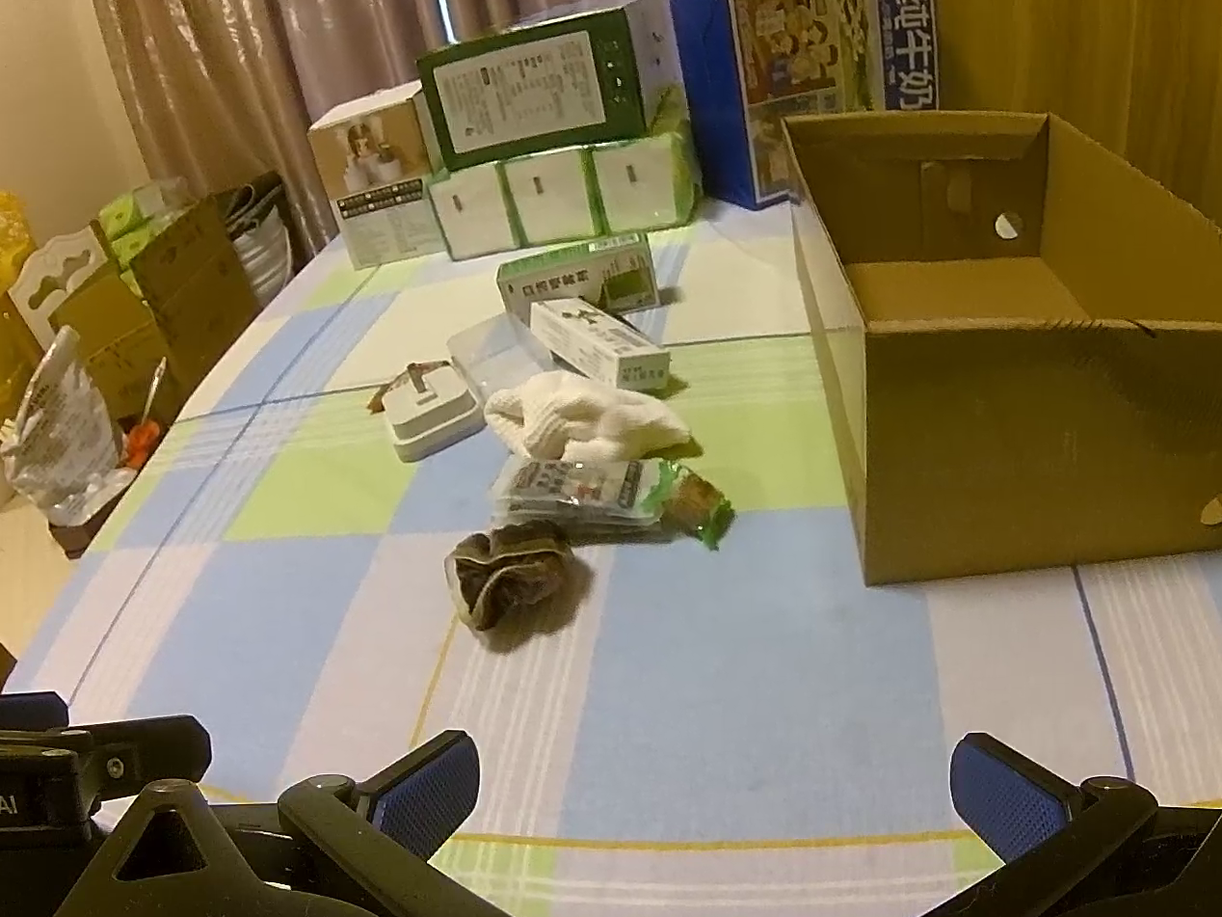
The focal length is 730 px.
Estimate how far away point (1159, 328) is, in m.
0.221
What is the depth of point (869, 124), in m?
0.453
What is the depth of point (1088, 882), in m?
0.066
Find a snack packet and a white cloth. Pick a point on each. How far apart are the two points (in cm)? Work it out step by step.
Snack packet: at (639, 496), depth ≈ 36.0 cm
White cloth: at (574, 418), depth ≈ 37.9 cm
Gap across the image ≈ 5.8 cm
Depth gap = 37.9 − 36.0 = 1.9 cm
Straight-line distance = √(gap across the image² + depth gap²) = √(5.8² + 1.9²) = 6.1 cm
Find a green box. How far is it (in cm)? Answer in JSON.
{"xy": [580, 78], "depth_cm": 53.3}
